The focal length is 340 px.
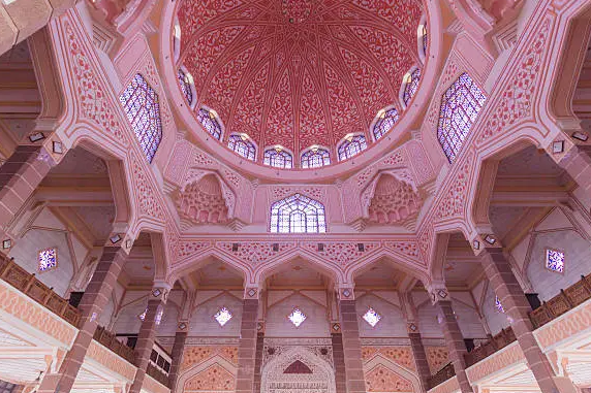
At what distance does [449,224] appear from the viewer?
35.3 ft

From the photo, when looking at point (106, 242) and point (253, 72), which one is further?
point (253, 72)

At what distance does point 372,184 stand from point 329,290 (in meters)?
5.53

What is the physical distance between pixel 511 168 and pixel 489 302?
6.92m

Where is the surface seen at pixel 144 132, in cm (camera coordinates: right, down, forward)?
(-491, -207, 1105)

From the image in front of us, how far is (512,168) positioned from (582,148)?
425 cm

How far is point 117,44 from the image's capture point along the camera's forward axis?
28.9 ft

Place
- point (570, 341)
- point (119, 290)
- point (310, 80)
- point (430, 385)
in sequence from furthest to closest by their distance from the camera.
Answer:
1. point (310, 80)
2. point (119, 290)
3. point (430, 385)
4. point (570, 341)

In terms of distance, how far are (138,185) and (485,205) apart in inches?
406

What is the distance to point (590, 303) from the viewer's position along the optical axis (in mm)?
6118

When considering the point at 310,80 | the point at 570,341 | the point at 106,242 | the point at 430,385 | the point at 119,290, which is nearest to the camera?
the point at 570,341

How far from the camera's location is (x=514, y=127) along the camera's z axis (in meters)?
7.94

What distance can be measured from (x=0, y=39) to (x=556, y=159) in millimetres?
8609

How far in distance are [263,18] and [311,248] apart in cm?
1182

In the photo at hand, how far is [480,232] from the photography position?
374 inches

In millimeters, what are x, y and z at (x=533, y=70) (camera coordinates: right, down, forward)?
(5259, -2780, 7370)

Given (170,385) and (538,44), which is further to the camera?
(170,385)

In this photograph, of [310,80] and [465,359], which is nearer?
[465,359]

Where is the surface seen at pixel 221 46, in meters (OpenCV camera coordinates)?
(-3.54, -7.17, 16.31)

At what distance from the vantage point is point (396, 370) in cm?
1391

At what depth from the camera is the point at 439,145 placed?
1181cm

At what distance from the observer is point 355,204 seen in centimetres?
1394

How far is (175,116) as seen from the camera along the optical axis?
508 inches
